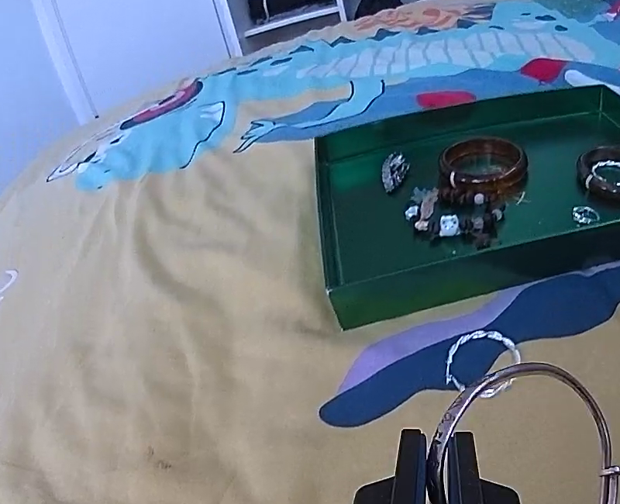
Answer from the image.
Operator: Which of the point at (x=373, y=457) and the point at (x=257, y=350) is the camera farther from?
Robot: point at (x=257, y=350)
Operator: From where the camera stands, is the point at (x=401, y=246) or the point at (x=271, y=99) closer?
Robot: point at (x=401, y=246)
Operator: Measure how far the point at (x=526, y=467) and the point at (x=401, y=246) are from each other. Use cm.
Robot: 18.4
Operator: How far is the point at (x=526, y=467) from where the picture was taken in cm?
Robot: 18.8
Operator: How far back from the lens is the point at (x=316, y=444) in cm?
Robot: 24.0
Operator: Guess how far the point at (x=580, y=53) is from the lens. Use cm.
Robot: 56.2
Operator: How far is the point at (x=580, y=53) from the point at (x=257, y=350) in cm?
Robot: 59.5
